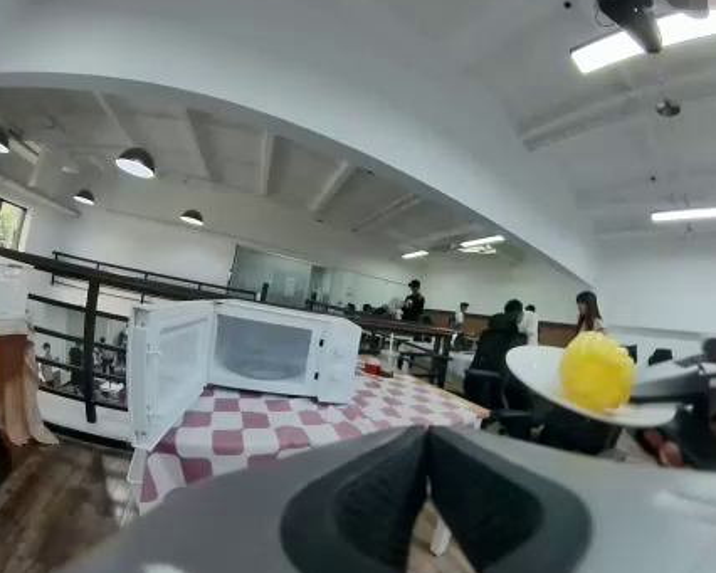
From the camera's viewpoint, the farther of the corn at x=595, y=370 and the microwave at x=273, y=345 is the microwave.
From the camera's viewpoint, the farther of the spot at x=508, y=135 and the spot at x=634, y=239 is the spot at x=634, y=239.
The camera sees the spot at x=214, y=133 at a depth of 361 cm.
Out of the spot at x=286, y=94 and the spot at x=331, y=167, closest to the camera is the spot at x=286, y=94.
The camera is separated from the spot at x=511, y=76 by 181 cm.
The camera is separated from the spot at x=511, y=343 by 153 cm.
